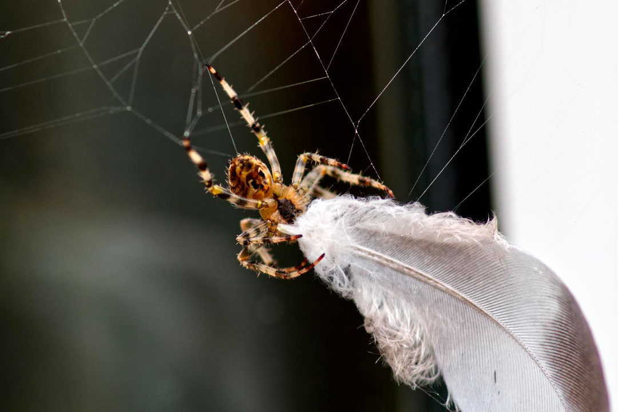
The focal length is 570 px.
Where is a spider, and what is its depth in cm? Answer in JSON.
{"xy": [271, 193], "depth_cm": 6.4}
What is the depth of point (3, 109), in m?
0.09
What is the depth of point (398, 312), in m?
0.04
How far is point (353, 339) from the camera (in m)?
0.09
